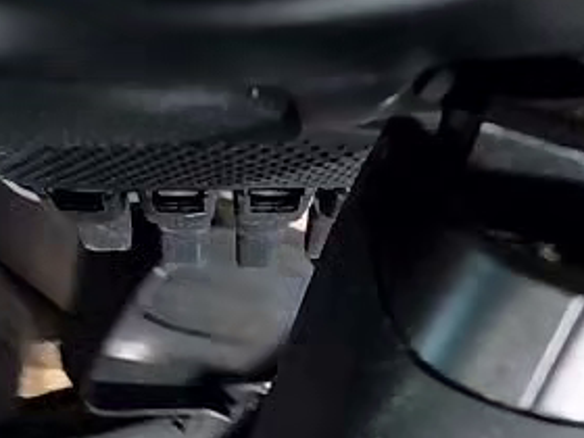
Question: What depth does the camera see the surface at (x=274, y=151) at? Answer in cm. Return JSON.
Answer: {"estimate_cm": 8.7}

Question: Checking: how far is the surface at (x=80, y=59) from my camera right now? Answer in cm. Return JSON.
Answer: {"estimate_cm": 5.0}

Question: Camera-to-surface at (x=59, y=151) range? Answer in cm. Return JSON.
Answer: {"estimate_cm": 9.4}

